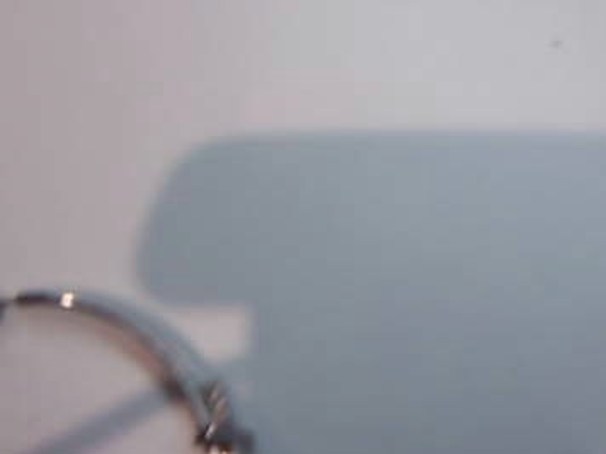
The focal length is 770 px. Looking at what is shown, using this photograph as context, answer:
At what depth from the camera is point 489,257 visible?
107mm

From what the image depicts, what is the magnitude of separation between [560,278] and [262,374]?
43mm

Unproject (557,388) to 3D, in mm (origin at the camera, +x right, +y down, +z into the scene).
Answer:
(34, 22, 103)

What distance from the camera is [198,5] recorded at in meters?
0.117

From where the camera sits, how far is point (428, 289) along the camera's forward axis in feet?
0.352

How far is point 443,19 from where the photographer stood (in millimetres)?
112

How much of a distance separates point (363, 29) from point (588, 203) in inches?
1.64

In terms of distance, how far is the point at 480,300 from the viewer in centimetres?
10.6

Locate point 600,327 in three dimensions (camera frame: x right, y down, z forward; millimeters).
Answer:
(41, 14, 104)

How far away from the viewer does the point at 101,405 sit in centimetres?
11.0

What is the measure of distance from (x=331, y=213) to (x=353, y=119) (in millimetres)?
14

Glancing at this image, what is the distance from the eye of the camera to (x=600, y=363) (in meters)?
0.103

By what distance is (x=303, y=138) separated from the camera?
112mm

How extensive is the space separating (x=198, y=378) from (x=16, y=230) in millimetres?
33

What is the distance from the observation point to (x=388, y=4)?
0.114 metres

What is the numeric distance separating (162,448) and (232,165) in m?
0.039

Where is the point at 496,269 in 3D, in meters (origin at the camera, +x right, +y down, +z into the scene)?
(0.027, 0.006, 0.107)

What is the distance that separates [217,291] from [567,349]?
49 millimetres
